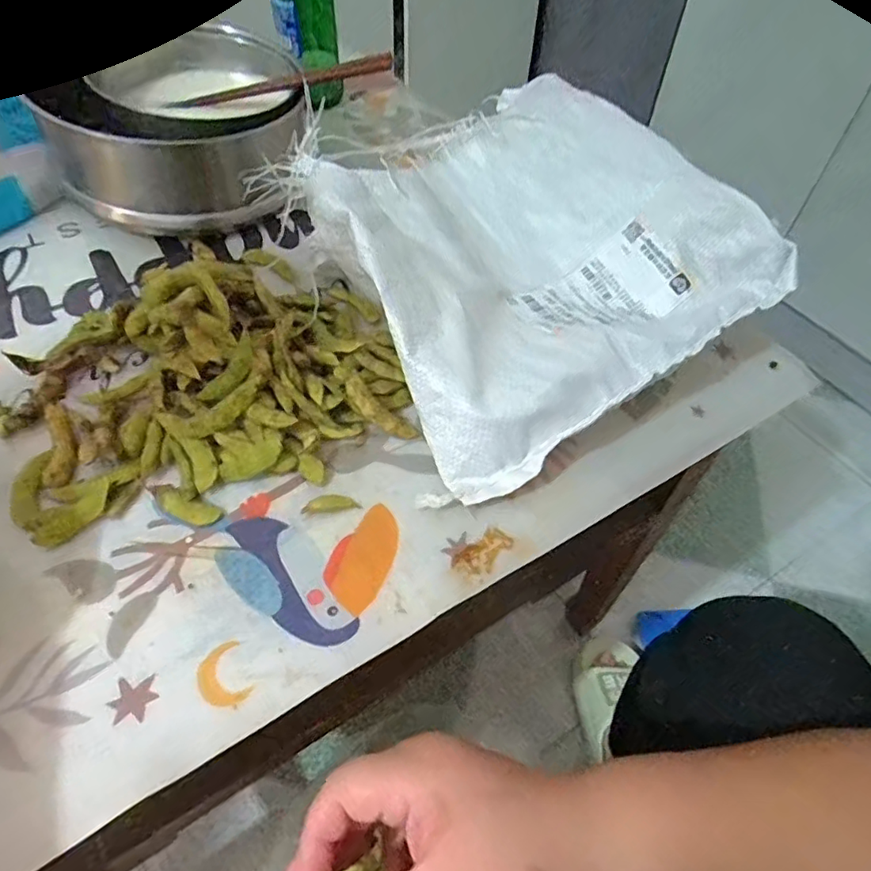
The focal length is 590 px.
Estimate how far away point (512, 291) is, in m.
0.39
